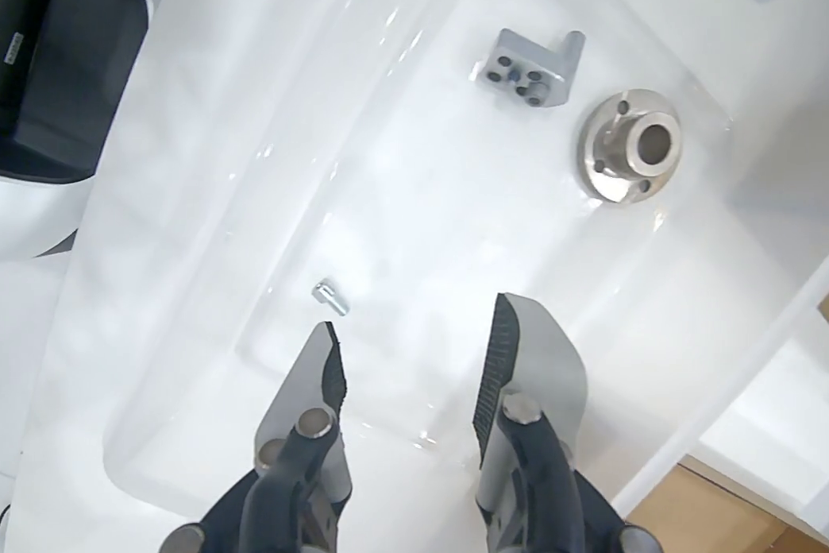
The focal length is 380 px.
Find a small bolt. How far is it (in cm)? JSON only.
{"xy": [329, 296], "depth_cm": 21.5}
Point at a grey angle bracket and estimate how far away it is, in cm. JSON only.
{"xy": [532, 72], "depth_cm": 17.4}
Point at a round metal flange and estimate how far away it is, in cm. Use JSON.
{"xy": [634, 147], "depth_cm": 18.7}
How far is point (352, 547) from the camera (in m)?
0.281
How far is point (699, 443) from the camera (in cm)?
28.7
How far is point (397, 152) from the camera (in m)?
0.194
